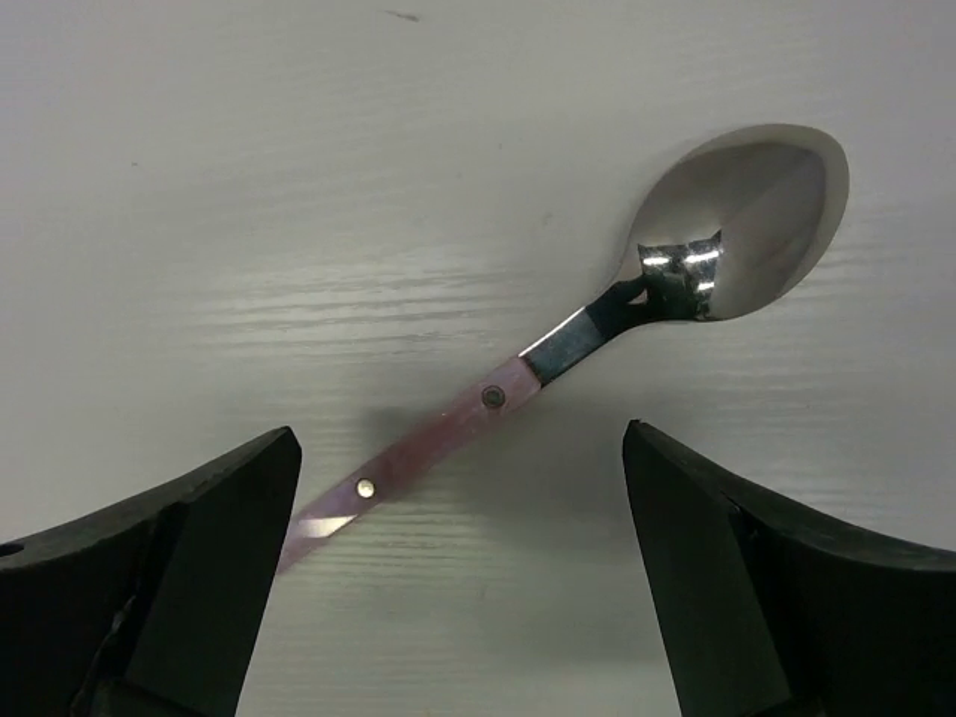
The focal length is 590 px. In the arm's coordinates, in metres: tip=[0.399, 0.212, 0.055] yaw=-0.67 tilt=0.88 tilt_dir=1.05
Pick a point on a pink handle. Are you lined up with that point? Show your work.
Pink handle: pixel (510, 387)
Spot straight below the gripper: (474, 429)
Offset right in the image ≈ 0.011 m
Offset up in the image ≈ 0.012 m
Image right, in the arm's axes = (cos(yaw), sin(yaw)) = (cos(-0.67), sin(-0.67)) = (0.784, -0.621)
Image up, in the arm's axes = (-sin(yaw), cos(yaw)) = (0.621, 0.784)
Move = offset right × image right + offset up × image up = 0.011 × (0.784, -0.621) + 0.012 × (0.621, 0.784) = (0.016, 0.003) m
Goal = tip + move = (0.399, 0.212) + (0.016, 0.003) = (0.415, 0.215) m
Distance to move = √(0.016² + 0.003²) = 0.016 m
Lined up (within 0.02 m)? 0.016 < 0.02, so yes
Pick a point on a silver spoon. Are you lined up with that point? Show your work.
Silver spoon: pixel (735, 224)
Spot straight below the gripper: (474, 429)
Offset right in the image ≈ 0.070 m
Offset up in the image ≈ 0.055 m
Image right, in the arm's axes = (cos(yaw), sin(yaw)) = (cos(-0.67), sin(-0.67)) = (0.784, -0.621)
Image up, in the arm's axes = (-sin(yaw), cos(yaw)) = (0.621, 0.784)
Move = offset right × image right + offset up × image up = 0.070 × (0.784, -0.621) + 0.055 × (0.621, 0.784) = (0.089, 0.000) m
Goal = tip + move = (0.399, 0.212) + (0.089, 0.000) = (0.488, 0.212) m
Distance to move = √(0.089² + 0.000²) = 0.089 m
Lined up (within 0.02 m)? 0.089 ≥ 0.02, so no
